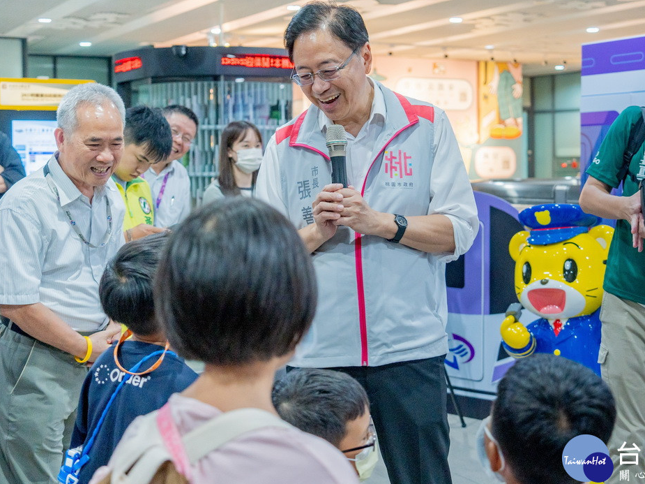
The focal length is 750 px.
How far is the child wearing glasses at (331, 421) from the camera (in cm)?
168.3
